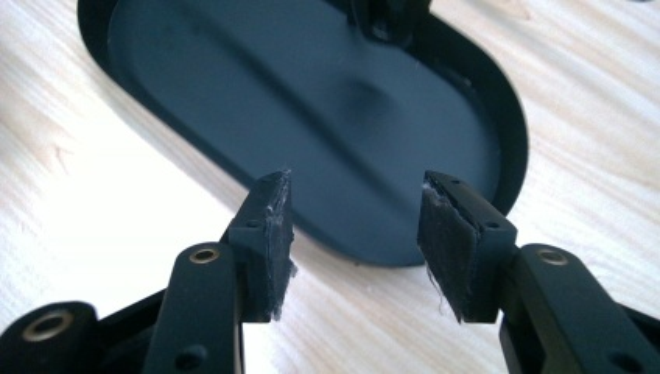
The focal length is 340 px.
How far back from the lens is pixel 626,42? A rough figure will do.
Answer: 25 centimeters
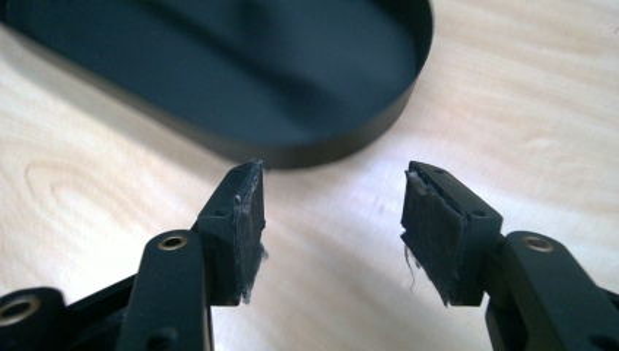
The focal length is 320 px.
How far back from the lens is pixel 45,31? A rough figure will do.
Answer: 21 centimeters
